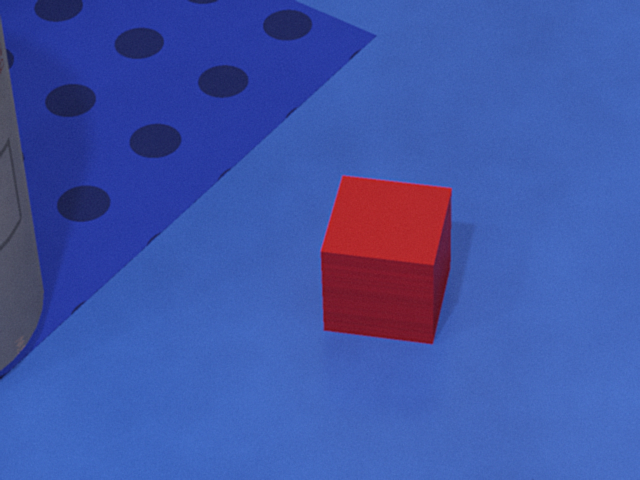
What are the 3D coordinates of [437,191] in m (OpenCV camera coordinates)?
(0.033, -0.014, 0.646)

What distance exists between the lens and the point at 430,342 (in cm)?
64.6

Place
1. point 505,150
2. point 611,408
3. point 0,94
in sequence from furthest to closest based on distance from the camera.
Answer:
point 505,150
point 611,408
point 0,94

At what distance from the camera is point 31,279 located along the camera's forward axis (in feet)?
2.09

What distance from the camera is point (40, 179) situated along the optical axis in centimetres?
70.1

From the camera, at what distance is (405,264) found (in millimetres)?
627

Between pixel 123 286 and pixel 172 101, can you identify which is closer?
pixel 123 286

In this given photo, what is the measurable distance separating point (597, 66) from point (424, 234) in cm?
12.7

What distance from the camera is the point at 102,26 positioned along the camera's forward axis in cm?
75.3

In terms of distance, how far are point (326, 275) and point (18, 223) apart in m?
0.09

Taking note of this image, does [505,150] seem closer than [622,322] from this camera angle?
No

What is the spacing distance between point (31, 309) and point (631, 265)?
0.17 m

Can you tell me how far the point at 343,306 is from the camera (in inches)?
25.32

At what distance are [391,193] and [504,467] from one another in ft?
0.28

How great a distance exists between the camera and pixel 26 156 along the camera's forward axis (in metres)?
0.71

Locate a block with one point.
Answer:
[386,259]

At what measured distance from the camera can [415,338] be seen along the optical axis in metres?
0.65

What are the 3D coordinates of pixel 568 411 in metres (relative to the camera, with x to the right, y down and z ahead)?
(0.067, 0.047, 0.627)
